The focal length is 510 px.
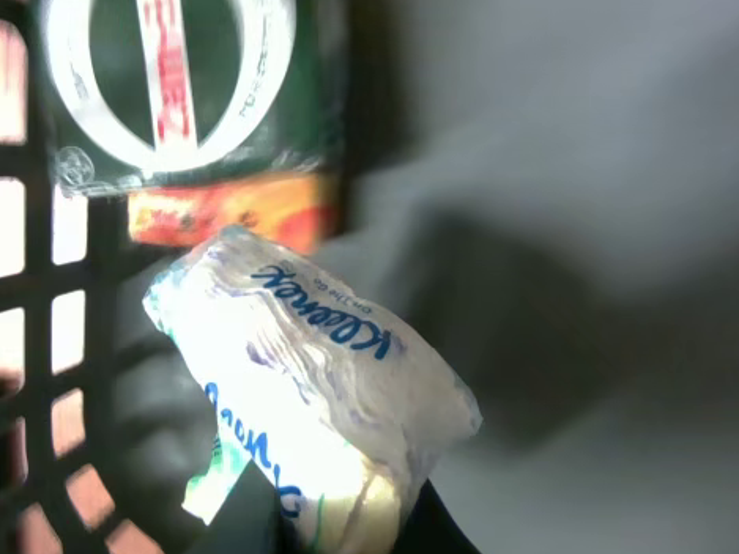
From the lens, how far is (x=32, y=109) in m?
0.123

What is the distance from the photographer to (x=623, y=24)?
136 millimetres

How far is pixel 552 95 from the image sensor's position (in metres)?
0.141

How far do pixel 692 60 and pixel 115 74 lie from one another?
14.1cm

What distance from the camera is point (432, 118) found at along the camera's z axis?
0.146m

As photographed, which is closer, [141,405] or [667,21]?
[667,21]

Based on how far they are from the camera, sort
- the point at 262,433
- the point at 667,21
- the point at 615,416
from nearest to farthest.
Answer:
the point at 262,433
the point at 667,21
the point at 615,416

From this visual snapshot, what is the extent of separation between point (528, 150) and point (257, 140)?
0.076 meters

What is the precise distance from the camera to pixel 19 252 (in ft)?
0.427

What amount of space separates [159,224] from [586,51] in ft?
0.403

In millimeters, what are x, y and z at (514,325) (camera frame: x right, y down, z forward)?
(42, 14, 156)

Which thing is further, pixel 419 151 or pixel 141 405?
pixel 141 405

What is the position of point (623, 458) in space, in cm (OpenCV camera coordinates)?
(7.5, 5.4, 15.8)

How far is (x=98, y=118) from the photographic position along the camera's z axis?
11.3 centimetres

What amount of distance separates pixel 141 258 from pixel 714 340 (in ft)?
0.570

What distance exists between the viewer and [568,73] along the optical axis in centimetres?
14.0

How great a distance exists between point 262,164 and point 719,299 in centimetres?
12.6

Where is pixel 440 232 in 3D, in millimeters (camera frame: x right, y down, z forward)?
(20, -13, 153)

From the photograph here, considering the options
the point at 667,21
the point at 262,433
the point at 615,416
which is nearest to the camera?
the point at 262,433

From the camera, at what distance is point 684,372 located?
0.495 ft

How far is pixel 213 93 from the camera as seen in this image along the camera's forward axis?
4.28 inches
